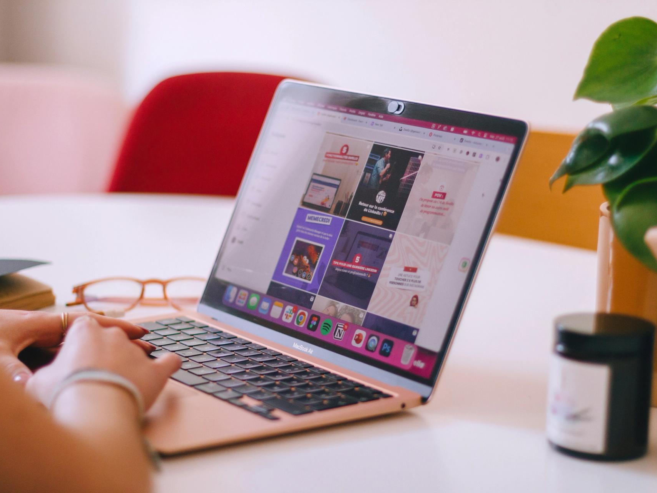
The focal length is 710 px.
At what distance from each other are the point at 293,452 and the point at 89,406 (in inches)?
5.8

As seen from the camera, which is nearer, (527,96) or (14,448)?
(14,448)

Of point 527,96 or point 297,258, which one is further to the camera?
point 527,96

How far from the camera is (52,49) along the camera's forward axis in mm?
3493

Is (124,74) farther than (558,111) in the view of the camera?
Yes

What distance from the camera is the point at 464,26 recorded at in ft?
6.24

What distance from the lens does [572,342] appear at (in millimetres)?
484

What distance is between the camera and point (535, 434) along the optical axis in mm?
564

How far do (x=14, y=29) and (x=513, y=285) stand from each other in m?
3.29

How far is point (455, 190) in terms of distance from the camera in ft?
2.16

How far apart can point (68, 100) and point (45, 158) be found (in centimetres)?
23

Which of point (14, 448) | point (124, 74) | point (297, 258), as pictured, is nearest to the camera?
point (14, 448)

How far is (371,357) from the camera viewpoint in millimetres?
655

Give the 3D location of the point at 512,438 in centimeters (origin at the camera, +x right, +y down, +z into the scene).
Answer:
(14, 15, 56)

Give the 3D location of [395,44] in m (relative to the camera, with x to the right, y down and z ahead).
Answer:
(0.19, -0.59, 2.09)

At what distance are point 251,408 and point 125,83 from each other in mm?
2975

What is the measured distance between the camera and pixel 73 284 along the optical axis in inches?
38.8

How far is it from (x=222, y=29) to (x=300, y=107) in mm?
1976

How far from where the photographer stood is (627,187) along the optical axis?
0.55 m

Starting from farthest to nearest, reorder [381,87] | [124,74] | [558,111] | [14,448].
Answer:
[124,74] → [381,87] → [558,111] → [14,448]

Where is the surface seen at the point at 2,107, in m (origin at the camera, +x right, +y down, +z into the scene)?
(-1.14, -0.49, 2.51)

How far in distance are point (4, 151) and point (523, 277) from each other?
208cm

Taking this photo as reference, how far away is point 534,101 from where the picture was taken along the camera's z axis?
1.78 meters
